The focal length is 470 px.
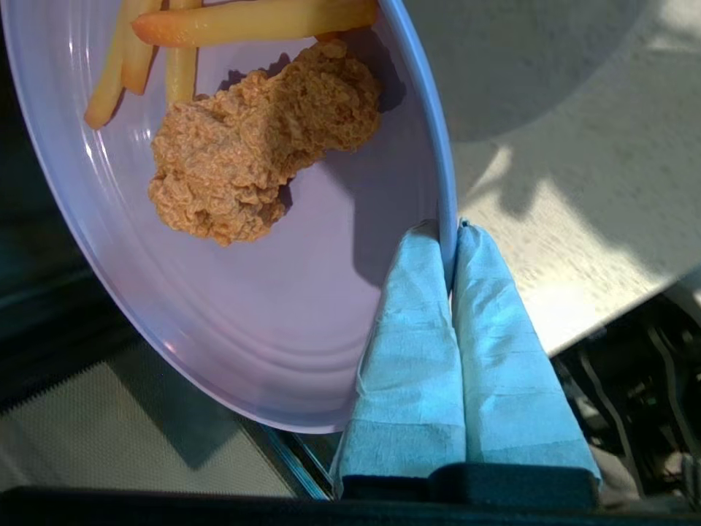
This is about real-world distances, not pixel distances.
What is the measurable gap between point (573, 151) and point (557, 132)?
0.013m

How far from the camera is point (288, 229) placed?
191 millimetres

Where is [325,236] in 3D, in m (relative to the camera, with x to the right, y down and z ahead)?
(-0.009, -0.010, 0.182)

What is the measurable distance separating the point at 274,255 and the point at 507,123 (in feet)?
0.465

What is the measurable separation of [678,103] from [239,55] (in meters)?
0.189

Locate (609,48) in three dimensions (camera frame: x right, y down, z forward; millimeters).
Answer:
(120, -100, 206)

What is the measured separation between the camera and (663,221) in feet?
0.709

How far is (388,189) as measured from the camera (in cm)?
15.2

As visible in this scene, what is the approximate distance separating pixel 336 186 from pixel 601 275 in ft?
0.532

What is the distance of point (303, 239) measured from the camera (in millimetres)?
189

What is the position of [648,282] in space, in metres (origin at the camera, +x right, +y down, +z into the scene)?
(0.155, 0.010, 0.230)

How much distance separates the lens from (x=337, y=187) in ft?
0.559

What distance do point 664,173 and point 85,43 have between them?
10.24 inches

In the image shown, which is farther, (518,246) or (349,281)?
(518,246)

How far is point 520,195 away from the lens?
0.828ft

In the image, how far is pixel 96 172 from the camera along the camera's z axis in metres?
0.220

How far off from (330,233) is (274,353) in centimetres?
6.0

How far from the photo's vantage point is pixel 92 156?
0.718 feet

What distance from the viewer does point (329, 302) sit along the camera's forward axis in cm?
18.9

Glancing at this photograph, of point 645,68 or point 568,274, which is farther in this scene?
point 568,274

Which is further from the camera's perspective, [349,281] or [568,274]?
[568,274]
